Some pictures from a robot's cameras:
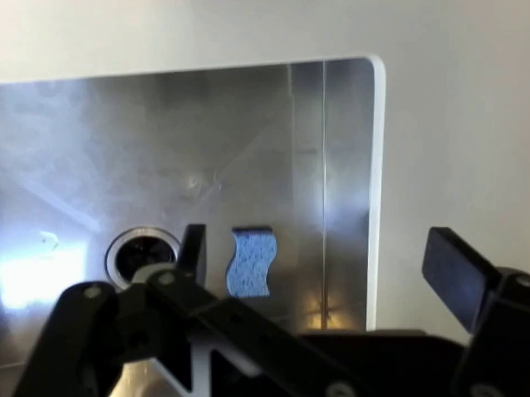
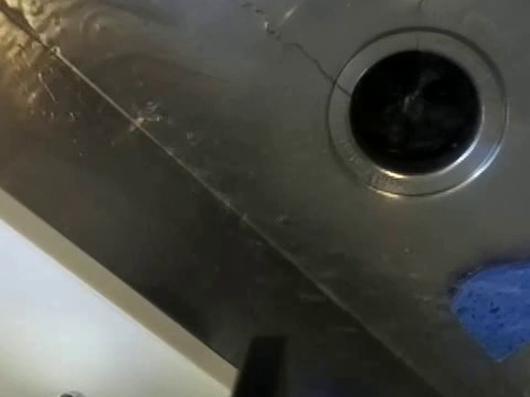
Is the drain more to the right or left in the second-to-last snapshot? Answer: left
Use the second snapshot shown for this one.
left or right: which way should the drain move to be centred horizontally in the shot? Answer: left
